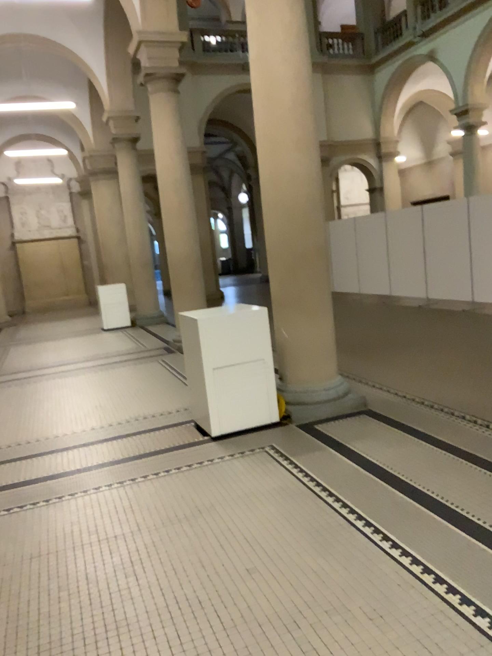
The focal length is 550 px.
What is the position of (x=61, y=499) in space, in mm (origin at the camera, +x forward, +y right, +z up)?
(3592, -1215, -1137)

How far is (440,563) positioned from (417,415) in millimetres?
2030

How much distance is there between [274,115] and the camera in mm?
4434

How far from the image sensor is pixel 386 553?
2.56 meters

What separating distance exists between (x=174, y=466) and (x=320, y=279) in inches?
78.0

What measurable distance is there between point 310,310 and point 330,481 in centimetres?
170

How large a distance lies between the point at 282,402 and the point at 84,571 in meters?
2.37

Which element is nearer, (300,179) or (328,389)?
(300,179)

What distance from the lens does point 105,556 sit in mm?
2828

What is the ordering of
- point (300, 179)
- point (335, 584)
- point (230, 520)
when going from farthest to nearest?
point (300, 179)
point (230, 520)
point (335, 584)

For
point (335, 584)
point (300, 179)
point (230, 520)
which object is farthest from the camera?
point (300, 179)

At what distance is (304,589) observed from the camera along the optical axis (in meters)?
2.37

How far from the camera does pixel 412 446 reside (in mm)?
3832

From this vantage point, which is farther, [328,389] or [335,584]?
[328,389]

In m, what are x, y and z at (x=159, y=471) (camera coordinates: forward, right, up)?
(3.87, -0.62, -1.03)

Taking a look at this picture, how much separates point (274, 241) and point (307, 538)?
256 centimetres

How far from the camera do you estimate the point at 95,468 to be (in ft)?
13.3

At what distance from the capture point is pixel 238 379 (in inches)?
175

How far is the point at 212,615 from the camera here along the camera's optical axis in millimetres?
2264

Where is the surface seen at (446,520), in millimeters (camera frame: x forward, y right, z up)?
(2779, 1008, -984)

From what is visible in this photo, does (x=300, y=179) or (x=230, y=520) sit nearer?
(x=230, y=520)

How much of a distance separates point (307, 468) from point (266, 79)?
9.98 feet

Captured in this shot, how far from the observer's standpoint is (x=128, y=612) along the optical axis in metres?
2.35
